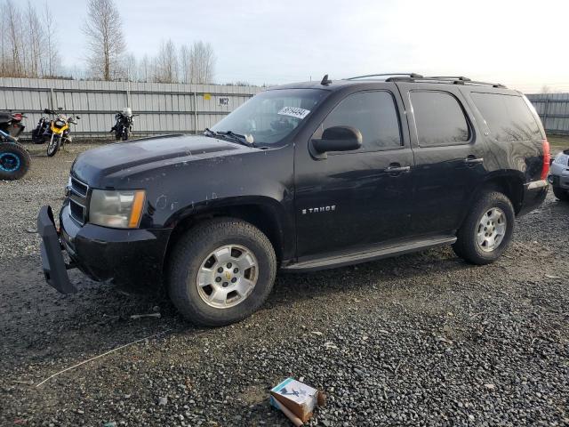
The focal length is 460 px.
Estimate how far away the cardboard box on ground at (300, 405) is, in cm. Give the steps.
Opposite edges: (272, 388), (309, 420)
Real size ~ 27.3 cm
Apparent size = sqrt((309 - 272)**2 + (420 - 388)**2) = 49 px
Depth = focal length * real size / apparent size = 460 * 27.3 / 49 = 256.3 cm
